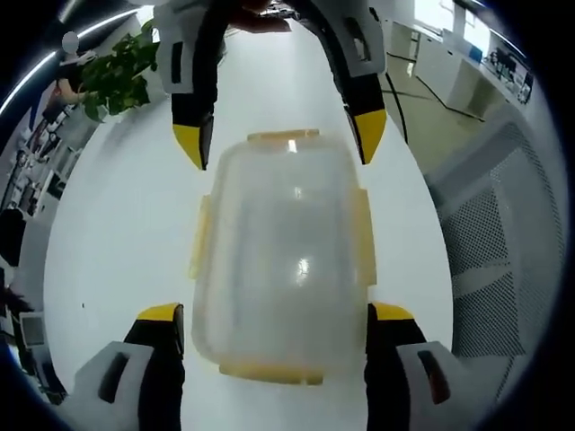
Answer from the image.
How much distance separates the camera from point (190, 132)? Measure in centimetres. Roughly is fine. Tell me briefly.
11 centimetres from the camera.

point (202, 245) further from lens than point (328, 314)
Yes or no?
yes

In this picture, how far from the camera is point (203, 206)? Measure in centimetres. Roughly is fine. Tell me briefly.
I'd estimate 22 centimetres.

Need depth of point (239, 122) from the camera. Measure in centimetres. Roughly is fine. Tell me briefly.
I'd say 28 centimetres.

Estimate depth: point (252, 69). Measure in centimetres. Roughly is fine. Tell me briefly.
37 centimetres.

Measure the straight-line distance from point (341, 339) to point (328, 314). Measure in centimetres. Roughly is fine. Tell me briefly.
~3 centimetres

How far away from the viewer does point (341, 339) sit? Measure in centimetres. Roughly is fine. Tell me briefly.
Roughly 14 centimetres from the viewpoint.

